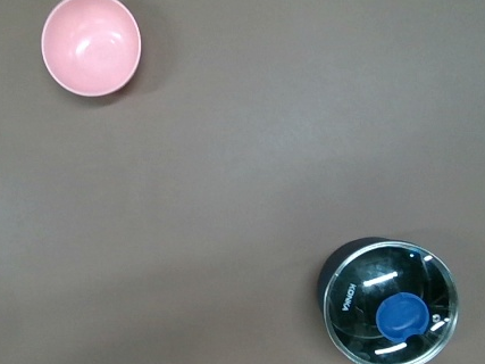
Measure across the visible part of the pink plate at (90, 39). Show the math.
True size ~ 13.8 cm
Edges: (41, 44), (140, 44)
Size in pixels = 140 - 41 = 99 px
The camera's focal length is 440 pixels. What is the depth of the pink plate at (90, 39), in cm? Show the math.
Depth = focal length * true size / size in pixels = 440 * 13.8 / 99 = 61.3 cm
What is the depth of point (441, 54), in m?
0.607
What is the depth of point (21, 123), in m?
0.654
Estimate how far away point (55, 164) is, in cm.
65.7
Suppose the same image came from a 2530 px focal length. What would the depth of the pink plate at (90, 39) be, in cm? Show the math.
Depth = focal length * true size / size in pixels = 2530 * 13.8 / 99 = 352.7 cm
